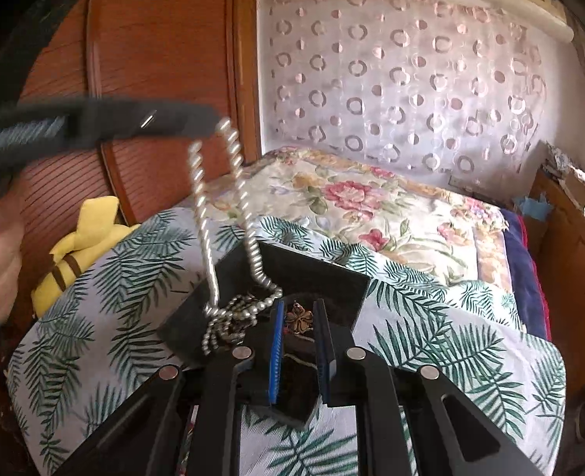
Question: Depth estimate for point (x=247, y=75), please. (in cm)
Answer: 168.0 centimetres

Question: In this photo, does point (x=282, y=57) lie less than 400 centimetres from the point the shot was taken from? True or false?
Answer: True

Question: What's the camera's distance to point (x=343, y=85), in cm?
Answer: 157.4 centimetres

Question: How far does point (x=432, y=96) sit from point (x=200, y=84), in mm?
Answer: 1518 millimetres

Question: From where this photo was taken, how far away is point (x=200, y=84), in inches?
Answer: 34.0 inches

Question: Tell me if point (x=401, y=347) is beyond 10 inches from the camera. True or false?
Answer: False

